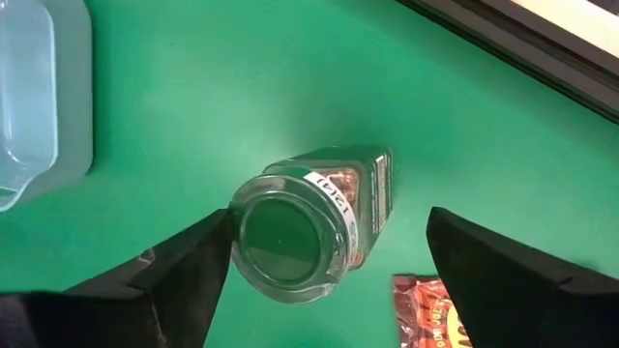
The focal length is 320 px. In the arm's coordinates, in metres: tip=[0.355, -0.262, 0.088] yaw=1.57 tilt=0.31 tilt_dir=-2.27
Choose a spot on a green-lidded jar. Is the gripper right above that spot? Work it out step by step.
Green-lidded jar: at (310, 209)
Going straight down, the gripper lands at: (338, 225)
Gap right in the image: about -0.006 m
Gap up in the image: about 0.011 m
Image right, in the arm's axes = (cos(yaw), sin(yaw)) = (cos(1.57), sin(1.57)) = (0.001, 1.000)
Image up, in the arm's axes = (-sin(yaw), cos(yaw)) = (-1.000, 0.001)
Move = gap right * image right + gap up * image up = -0.006 * (0.001, 1.000) + 0.011 * (-1.000, 0.001) = (-0.011, -0.006) m
New position = tip + move = (0.355, -0.262) + (-0.011, -0.006) = (0.344, -0.268) m
Length of the move = sqrt((-0.011)^2 + (-0.006)^2) = 0.013 m
Lined up (within 0.02 m)? 0.013 < 0.02, so yes
